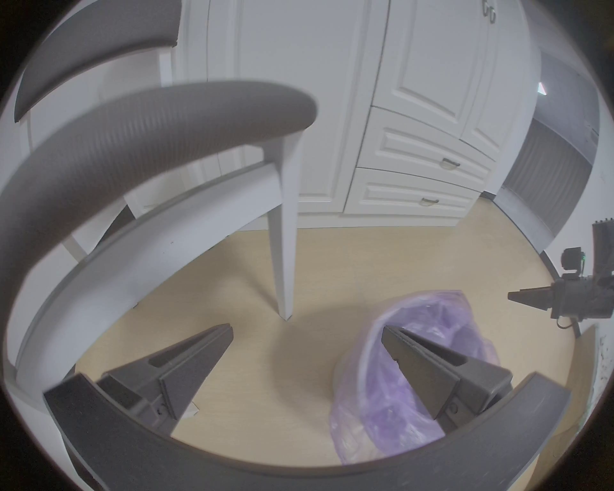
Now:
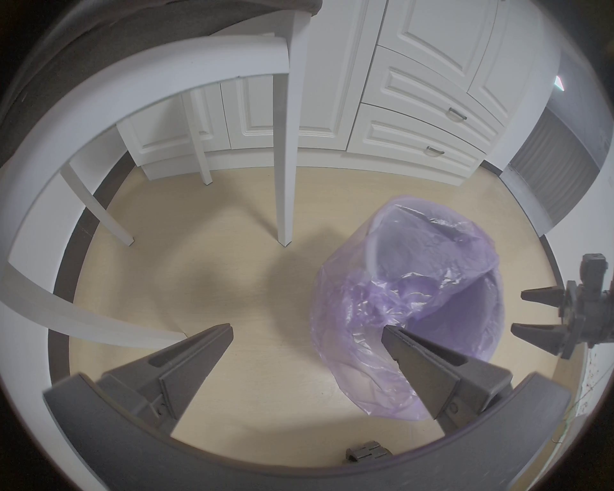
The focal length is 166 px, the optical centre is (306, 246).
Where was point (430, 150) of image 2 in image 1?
[425, 201]
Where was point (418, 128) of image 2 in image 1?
[413, 183]
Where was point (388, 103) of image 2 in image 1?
[382, 164]
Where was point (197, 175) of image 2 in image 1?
hidden
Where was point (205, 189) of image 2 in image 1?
[206, 257]
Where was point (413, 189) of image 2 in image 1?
[410, 241]
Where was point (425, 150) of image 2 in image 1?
[420, 202]
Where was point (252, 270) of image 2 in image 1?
[255, 345]
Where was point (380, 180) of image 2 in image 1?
[377, 237]
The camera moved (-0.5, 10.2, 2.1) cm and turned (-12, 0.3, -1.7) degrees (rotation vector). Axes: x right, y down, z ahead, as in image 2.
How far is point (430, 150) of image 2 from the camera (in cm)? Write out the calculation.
Same point in image 1: (425, 201)
Lens distortion: too large to triangulate
Depth ≈ 52.9 cm
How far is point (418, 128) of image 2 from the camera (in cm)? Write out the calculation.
Same point in image 1: (413, 183)
Lens distortion: too large to triangulate
Depth ≈ 45.2 cm
